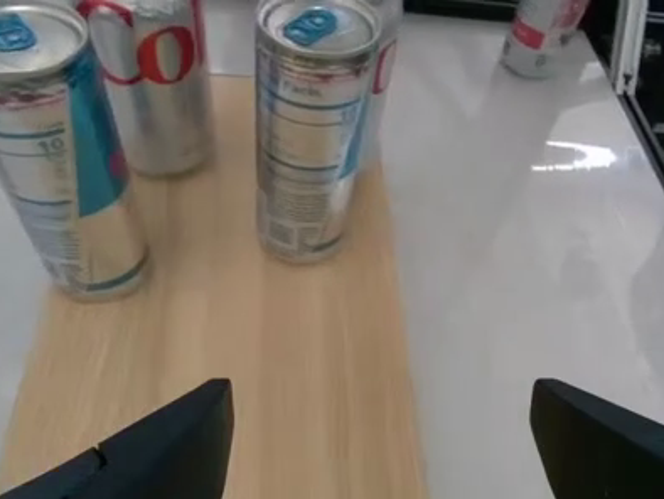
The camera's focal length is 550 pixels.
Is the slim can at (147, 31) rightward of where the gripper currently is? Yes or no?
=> No
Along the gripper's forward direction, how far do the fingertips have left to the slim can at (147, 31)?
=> 8 inches
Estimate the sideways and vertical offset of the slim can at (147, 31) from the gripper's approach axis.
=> 4 inches left; 4 inches up
